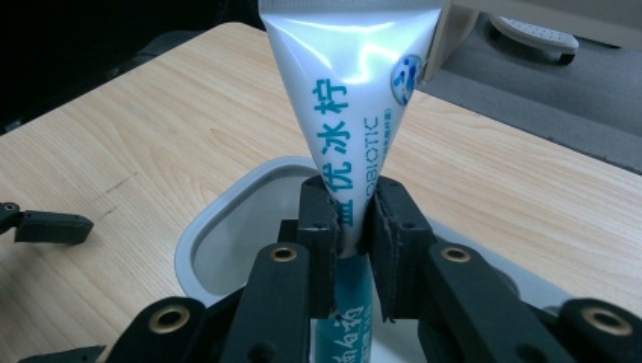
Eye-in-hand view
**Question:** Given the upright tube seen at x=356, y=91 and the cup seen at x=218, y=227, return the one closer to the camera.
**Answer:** The upright tube is the nearer one.

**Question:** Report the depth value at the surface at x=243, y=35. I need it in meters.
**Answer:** Estimated at 0.448 meters.

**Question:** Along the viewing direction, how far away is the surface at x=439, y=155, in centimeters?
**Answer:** Roughly 30.7 centimeters.

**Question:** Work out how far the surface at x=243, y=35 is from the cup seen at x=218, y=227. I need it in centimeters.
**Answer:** My estimate is 38.5 centimeters.

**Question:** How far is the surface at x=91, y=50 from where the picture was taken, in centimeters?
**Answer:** 121.5 centimeters from the camera.

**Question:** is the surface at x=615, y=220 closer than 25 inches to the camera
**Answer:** yes

